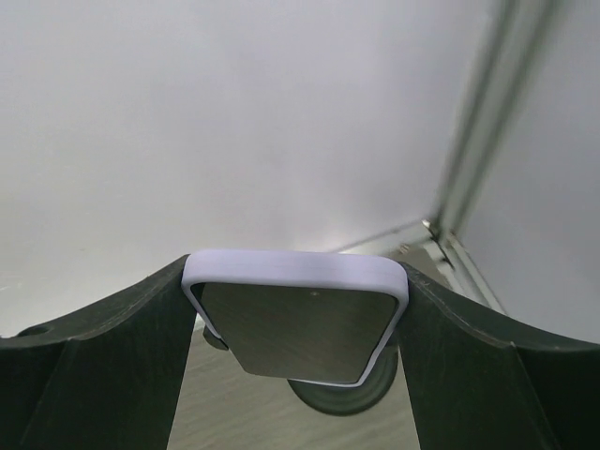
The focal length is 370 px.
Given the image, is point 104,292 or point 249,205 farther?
point 104,292

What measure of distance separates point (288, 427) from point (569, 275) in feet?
0.881

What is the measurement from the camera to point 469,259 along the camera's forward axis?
0.405 m

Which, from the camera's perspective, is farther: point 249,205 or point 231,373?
point 231,373

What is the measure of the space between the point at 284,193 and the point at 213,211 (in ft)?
0.204

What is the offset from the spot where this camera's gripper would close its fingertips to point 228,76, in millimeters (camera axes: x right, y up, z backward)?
(-39, 103, -61)

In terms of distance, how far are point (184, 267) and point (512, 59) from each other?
0.801ft

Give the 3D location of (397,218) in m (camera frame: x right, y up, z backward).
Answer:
(0.109, 0.007, -0.418)

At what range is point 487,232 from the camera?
36.2cm

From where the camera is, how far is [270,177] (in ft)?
0.970

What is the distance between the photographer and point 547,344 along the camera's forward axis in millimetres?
63

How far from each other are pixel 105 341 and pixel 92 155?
0.606 feet

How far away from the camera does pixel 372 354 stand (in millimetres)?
161

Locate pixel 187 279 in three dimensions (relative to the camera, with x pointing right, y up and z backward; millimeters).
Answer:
(-38, -19, -124)

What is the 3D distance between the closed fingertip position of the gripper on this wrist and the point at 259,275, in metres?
0.041

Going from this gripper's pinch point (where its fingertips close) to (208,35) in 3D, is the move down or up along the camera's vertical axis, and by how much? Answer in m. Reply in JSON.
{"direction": "up", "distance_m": 0.116}

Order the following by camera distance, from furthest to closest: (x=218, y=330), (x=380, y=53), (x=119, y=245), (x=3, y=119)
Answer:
1. (x=119, y=245)
2. (x=380, y=53)
3. (x=3, y=119)
4. (x=218, y=330)

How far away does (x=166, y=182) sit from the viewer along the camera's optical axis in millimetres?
262

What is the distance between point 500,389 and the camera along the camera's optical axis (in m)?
0.065

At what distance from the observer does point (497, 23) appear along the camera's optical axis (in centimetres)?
23.3

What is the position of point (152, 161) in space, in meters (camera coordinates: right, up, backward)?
(-0.099, 0.042, -0.243)

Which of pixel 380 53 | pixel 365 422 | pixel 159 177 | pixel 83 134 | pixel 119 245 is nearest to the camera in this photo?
pixel 83 134

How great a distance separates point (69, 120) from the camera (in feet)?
0.658

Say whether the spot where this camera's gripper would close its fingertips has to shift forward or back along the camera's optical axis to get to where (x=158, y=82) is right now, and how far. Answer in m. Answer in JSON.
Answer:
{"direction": "forward", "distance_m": 0.050}

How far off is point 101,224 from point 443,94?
278 millimetres

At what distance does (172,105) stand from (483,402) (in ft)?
0.686

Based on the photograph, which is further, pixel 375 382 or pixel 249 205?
pixel 375 382
